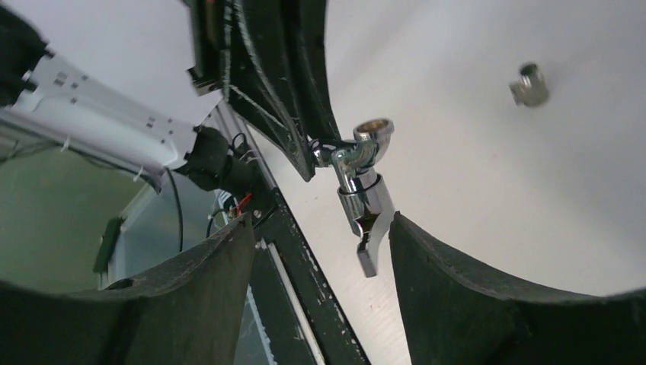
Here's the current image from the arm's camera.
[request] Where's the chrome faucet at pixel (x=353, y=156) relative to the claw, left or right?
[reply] Right
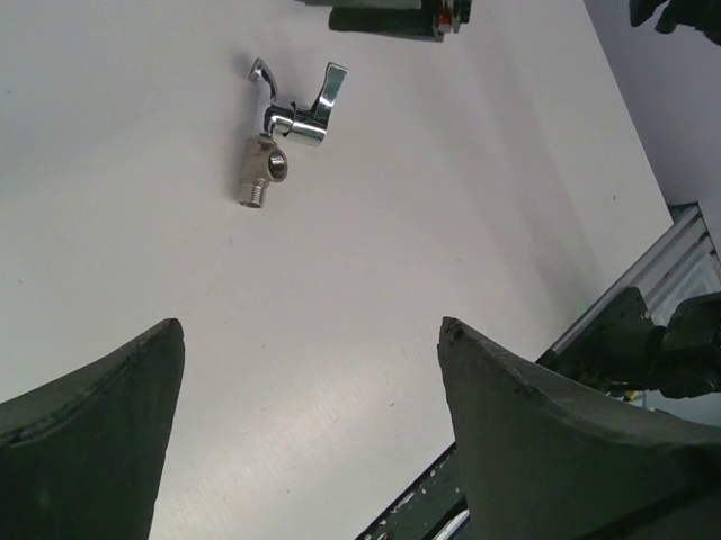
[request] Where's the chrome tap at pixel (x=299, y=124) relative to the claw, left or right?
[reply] Left
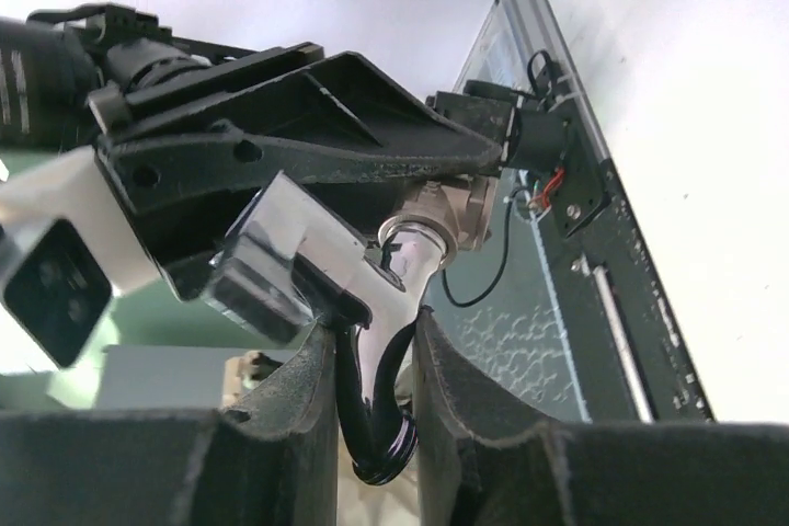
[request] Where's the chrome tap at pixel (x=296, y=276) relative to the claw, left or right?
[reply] Left
